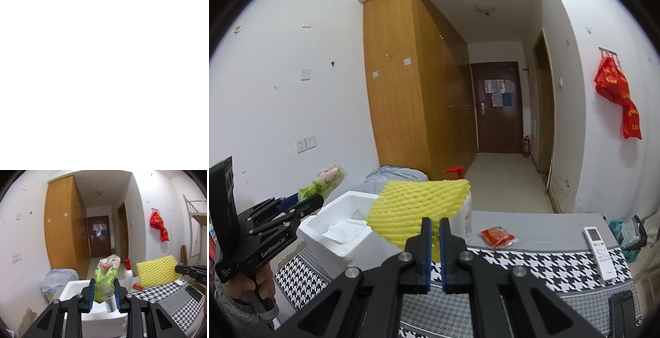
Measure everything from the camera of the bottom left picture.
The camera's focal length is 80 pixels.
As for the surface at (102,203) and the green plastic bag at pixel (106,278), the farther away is the surface at (102,203).
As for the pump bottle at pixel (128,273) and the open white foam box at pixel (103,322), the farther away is the pump bottle.
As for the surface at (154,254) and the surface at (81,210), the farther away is the surface at (81,210).
